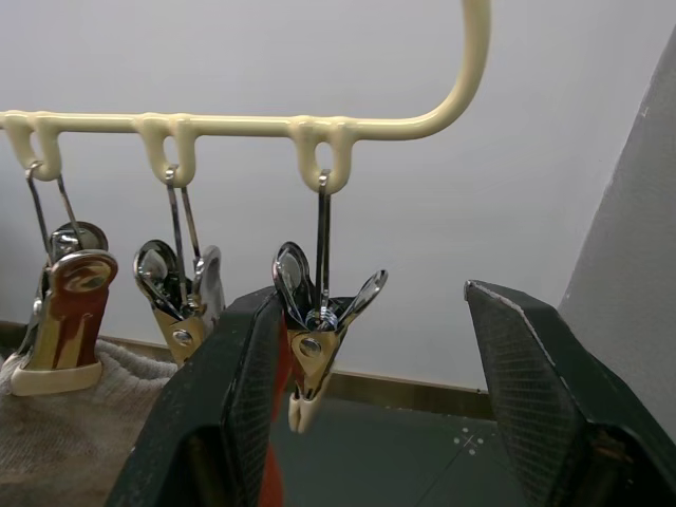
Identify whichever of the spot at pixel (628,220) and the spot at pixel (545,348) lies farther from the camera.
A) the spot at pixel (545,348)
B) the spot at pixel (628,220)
B) the spot at pixel (628,220)
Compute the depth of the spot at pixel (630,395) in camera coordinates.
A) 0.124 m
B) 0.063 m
B) 0.063 m
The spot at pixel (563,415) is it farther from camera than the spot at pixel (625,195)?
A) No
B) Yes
A) No
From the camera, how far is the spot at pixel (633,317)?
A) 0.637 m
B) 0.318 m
A) 0.637 m
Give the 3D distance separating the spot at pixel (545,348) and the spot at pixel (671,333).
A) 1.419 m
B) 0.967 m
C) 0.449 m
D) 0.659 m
D) 0.659 m
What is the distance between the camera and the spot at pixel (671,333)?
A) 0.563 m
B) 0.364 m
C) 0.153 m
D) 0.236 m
A) 0.563 m
